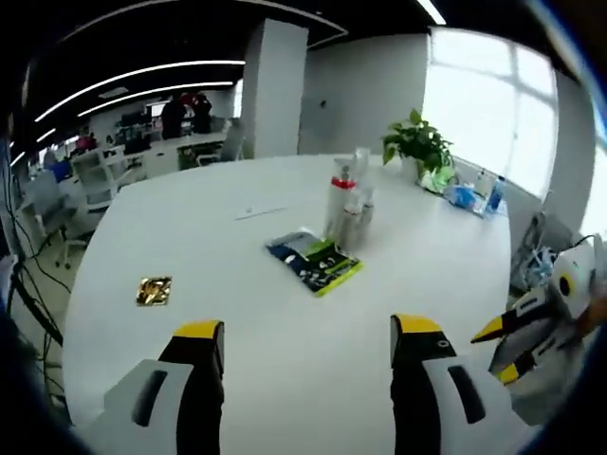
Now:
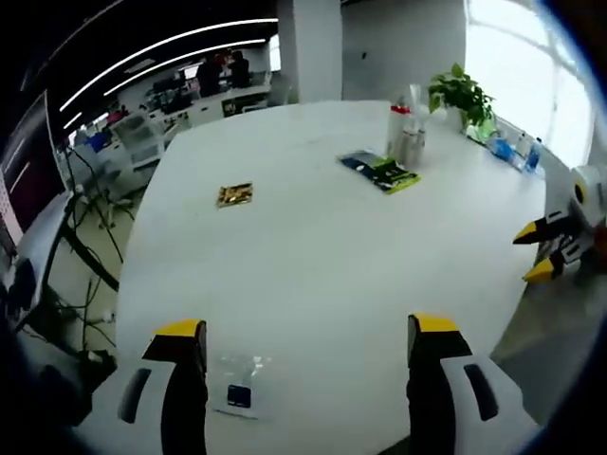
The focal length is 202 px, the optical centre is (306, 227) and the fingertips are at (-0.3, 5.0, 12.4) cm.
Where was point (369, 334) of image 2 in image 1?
out of view
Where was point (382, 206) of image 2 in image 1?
[309, 312]
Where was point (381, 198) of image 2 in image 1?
[309, 302]
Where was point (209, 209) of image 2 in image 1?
[129, 304]
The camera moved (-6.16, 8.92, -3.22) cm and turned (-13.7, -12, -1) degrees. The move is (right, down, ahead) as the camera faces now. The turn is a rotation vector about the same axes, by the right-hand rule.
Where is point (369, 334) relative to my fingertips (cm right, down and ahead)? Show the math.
Same point in image 1: out of view, so can't triangulate
Depth by eye: about 16.8 cm
Right of the camera: about 6.0 cm
Down from the camera: about 10.3 cm
Offset = (right, down, depth) - fingertips = (6.0, 10.3, 16.8) - (-0.3, 5.0, 12.4) = (6.3, 5.3, 4.4) cm
Is that point where the fingertips would close? no
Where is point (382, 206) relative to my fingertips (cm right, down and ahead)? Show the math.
Same point in image 1: (309, 312)
Lens distortion: too large to triangulate
Depth by eye: about 30.1 cm
Right of the camera: about 12.0 cm
Down from the camera: about -3.4 cm
Offset = (right, down, depth) - fingertips = (12.0, -3.4, 30.1) - (-0.3, 5.0, 12.4) = (12.3, -8.4, 17.7) cm
Is that point where the fingertips would close? no
